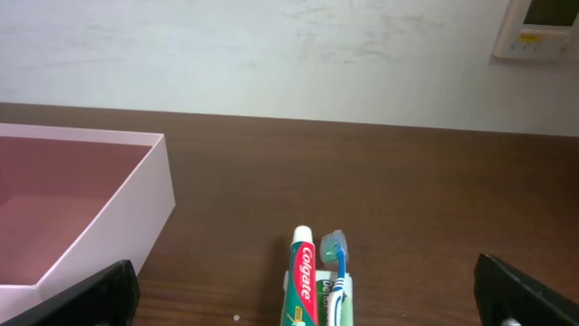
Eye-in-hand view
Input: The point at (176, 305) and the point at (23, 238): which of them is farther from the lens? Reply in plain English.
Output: The point at (23, 238) is more distant.
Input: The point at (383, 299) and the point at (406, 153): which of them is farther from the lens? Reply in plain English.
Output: The point at (406, 153) is more distant.
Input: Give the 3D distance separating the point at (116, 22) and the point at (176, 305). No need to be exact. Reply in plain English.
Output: Just about 0.49 m.
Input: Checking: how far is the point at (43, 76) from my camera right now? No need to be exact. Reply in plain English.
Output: Roughly 0.60 m from the viewpoint.
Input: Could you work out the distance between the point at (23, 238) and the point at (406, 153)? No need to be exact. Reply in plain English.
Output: They're about 0.51 m apart.
